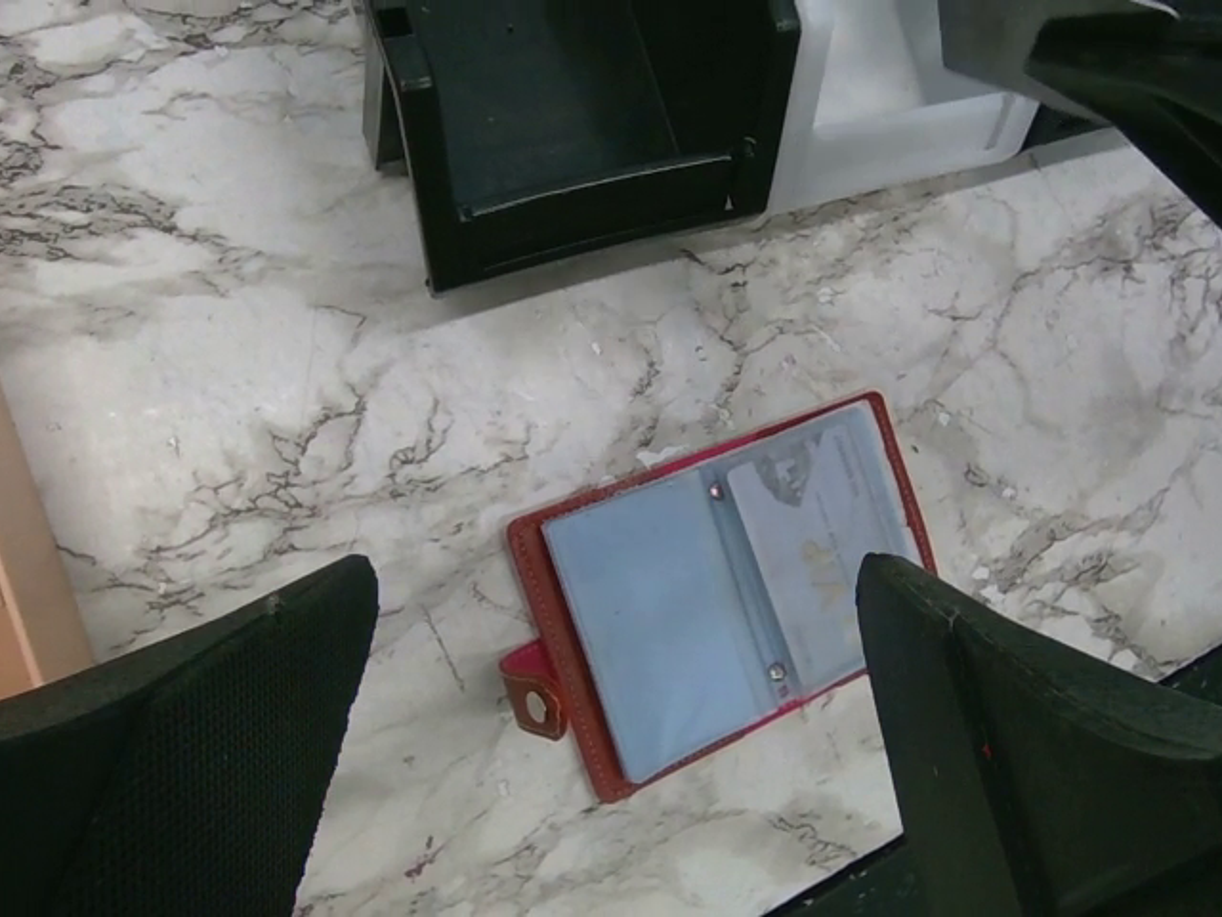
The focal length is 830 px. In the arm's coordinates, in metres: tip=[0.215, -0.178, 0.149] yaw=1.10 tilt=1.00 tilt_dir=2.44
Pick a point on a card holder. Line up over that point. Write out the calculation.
Card holder: at (680, 612)
Going straight down, the gripper lands at: (492, 558)
Offset right in the picture ~ 0.065 m
Offset up in the picture ~ -0.020 m
Picture right, in the arm's axes = (cos(yaw), sin(yaw)) = (cos(1.10), sin(1.10)) = (0.454, 0.891)
Picture up, in the arm's axes = (-sin(yaw), cos(yaw)) = (-0.891, 0.454)
Move = offset right * picture right + offset up * picture up = 0.065 * (0.454, 0.891) + (-0.020) * (-0.891, 0.454) = (0.047, 0.049) m
New position = tip + move = (0.215, -0.178) + (0.047, 0.049) = (0.262, -0.129) m
Distance to move = sqrt(0.047**2 + 0.049**2) = 0.068 m
Lined up before the move (within 0.02 m)? 0.068 >= 0.02, so no
